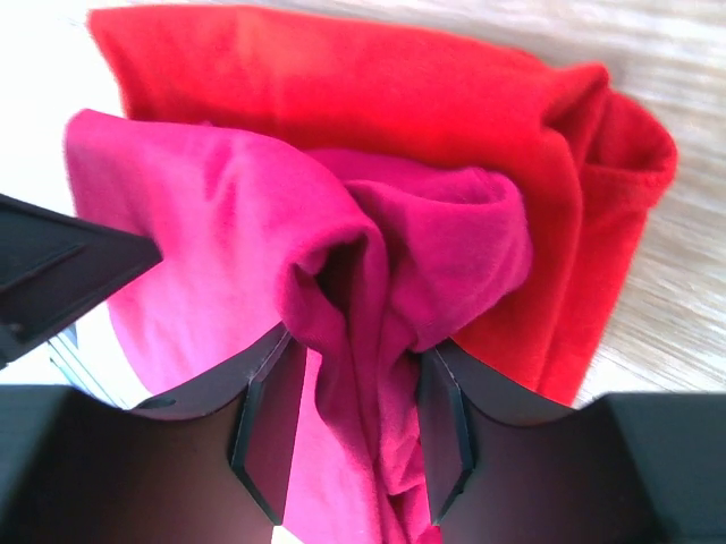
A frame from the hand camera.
How far away does the surface at (378, 19) sit from the point where this was shot in cm?
=> 16.7
Please report the distance between the lens and the surface at (395, 300). In cm, please.
=> 11.4
Tell me the distance from the camera to the surface at (459, 44). In cm, please.
=> 12.8
Is the surface at (488, 268) nearer the camera than the surface at (11, 289) is?
=> yes
